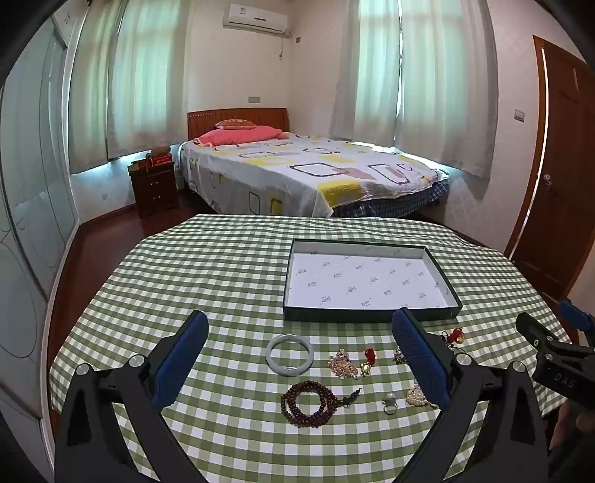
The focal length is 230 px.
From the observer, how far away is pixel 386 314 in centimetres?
34.2

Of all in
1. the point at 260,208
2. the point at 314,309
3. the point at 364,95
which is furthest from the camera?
the point at 364,95

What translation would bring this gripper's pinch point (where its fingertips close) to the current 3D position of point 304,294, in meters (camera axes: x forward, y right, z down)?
(0.281, 0.008, 0.050)

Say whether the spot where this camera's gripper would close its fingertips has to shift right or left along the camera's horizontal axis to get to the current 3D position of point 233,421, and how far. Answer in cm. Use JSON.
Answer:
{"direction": "left", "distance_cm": 8.2}

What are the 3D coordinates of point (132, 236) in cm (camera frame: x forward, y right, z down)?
(152.8, -139.9, -10.1)

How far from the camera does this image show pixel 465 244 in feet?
2.125

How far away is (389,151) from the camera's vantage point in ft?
6.015

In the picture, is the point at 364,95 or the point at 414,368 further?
the point at 364,95

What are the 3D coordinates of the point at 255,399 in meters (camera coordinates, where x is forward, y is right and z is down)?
(0.242, -0.058, 0.193)

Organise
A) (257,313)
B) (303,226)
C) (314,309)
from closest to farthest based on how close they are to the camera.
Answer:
(314,309) < (257,313) < (303,226)

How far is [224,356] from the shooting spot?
0.294 metres

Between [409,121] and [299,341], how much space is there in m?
1.945

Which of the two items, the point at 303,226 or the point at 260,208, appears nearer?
the point at 303,226

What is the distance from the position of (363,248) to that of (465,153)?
154.4cm

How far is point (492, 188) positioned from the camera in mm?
1260

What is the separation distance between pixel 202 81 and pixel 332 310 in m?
2.756

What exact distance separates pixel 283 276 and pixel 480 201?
1796mm

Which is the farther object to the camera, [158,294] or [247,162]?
[247,162]

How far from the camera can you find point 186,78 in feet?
5.383

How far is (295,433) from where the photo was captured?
0.671 ft

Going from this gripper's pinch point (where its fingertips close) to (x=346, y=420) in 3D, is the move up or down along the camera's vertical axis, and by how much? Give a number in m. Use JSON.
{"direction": "down", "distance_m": 0.177}

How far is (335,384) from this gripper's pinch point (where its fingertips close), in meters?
0.206

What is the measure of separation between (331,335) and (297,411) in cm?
13.7

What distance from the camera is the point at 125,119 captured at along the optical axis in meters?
1.449

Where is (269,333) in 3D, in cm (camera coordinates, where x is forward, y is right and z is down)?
(33.7, -4.9, 13.3)

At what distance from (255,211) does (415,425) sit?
1.032m

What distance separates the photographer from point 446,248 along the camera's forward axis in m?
0.576
